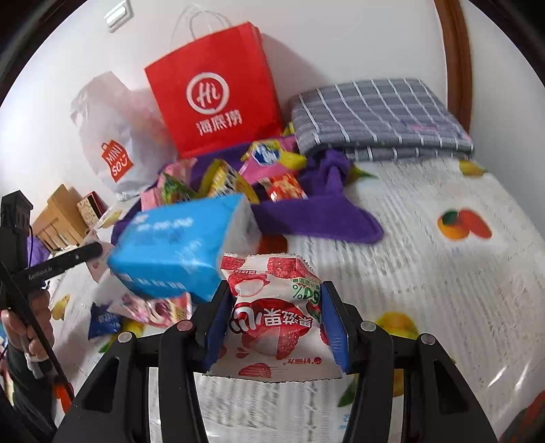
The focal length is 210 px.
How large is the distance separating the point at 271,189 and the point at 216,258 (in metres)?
0.130

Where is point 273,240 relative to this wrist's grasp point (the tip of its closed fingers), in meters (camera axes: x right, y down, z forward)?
(-0.005, -0.028, 0.086)

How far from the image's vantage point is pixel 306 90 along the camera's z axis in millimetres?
390

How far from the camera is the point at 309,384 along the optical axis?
109 mm

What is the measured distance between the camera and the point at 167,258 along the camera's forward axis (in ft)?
0.482

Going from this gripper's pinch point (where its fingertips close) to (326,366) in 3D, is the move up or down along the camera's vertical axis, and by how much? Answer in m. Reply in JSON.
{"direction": "down", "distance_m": 0.023}

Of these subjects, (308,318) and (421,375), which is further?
(308,318)

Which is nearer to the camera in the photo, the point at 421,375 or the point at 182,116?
the point at 421,375

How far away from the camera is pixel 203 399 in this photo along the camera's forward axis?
0.108 m

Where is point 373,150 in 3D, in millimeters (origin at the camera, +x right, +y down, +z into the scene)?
(144, -121, 272)

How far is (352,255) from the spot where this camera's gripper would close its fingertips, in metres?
0.084

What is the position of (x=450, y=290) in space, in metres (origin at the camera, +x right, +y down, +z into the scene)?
(0.143, 0.049, 0.124)

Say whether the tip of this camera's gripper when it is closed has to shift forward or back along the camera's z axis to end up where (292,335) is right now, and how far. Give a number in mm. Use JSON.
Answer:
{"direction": "back", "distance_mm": 45}

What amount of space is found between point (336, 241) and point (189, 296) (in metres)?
0.142

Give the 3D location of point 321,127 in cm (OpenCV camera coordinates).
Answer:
(6.7, -15.6, 28.3)

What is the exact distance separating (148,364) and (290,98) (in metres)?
0.496

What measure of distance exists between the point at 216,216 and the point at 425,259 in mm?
186

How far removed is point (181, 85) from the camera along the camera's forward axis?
290 mm

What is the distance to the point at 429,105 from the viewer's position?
0.952ft

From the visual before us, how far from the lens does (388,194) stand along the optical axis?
8.91 inches

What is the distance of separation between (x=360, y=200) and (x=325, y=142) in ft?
0.327

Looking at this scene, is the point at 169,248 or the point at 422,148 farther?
the point at 422,148

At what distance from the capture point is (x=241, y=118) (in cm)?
34.2

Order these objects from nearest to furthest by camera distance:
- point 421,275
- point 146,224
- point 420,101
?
point 421,275 → point 146,224 → point 420,101

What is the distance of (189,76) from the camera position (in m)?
0.279

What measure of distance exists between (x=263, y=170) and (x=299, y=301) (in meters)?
0.212

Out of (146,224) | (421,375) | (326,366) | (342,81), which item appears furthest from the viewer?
(342,81)
